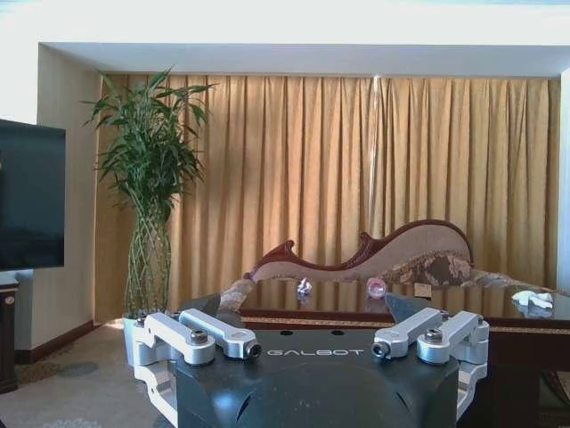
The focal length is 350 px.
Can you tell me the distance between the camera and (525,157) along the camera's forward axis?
3166 millimetres

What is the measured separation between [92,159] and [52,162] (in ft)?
2.690

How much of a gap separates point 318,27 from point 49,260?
2417 millimetres

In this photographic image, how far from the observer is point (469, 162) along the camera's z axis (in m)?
3.183

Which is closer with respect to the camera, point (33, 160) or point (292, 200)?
point (33, 160)

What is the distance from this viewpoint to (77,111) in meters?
2.916

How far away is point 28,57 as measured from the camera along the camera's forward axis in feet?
8.091

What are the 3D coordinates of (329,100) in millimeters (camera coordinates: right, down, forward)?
(388, -1078, 3189)

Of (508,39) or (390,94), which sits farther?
(390,94)

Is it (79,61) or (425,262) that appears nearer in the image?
(425,262)

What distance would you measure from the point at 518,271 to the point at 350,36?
2543mm

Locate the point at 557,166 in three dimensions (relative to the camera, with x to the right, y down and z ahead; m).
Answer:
(2.406, -0.467, 3.093)

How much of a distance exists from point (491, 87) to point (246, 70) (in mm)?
2224

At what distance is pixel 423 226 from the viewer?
260.9 centimetres

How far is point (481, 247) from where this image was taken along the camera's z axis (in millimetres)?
3174

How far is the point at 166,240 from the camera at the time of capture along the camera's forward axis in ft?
8.534

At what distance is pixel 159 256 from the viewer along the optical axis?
8.517 feet

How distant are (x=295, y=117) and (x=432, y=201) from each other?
4.815 feet

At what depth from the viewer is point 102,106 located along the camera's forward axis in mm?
2582

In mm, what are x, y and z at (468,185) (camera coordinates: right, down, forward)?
(1671, -301, 3198)

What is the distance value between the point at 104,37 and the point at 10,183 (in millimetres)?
1169
